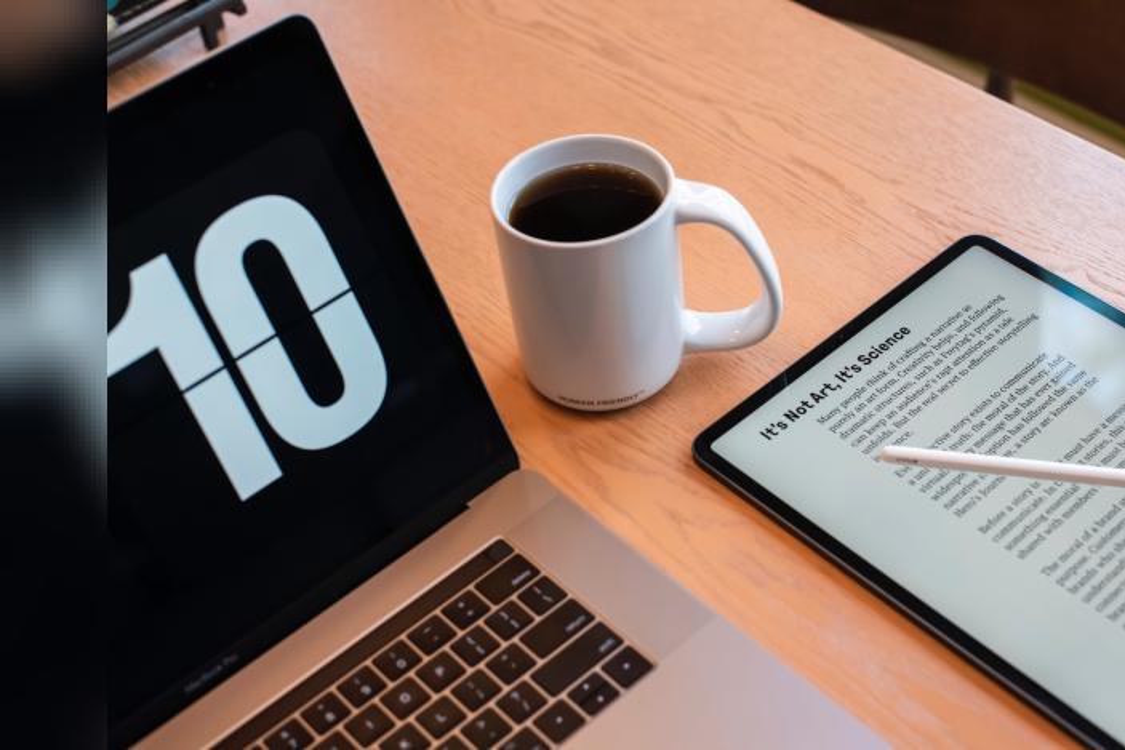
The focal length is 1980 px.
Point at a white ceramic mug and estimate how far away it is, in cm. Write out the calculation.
Position in the image: (620, 283)
Endpoints: (492, 216), (748, 344)
Apparent span = sqrt((748 - 492)^2 + (344 - 216)^2) = 286 px
Real span: about 11.3 cm
Distance from the camera = focal length * real span / apparent span = 1980 * 11.3 / 286 = 78.2 cm
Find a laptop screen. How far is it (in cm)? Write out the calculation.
Position in the image: (268, 371)
Endpoints: (248, 659), (293, 19)
Apparent span = sqrt((293 - 248)^2 + (659 - 19)^2) = 642 px
Real span: about 23.6 cm
Distance from the camera = focal length * real span / apparent span = 1980 * 23.6 / 642 = 72.8 cm
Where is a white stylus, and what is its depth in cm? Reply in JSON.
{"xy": [1053, 470], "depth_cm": 75.4}
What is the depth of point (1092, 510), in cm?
75.5
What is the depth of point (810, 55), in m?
0.990
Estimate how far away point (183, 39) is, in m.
1.023
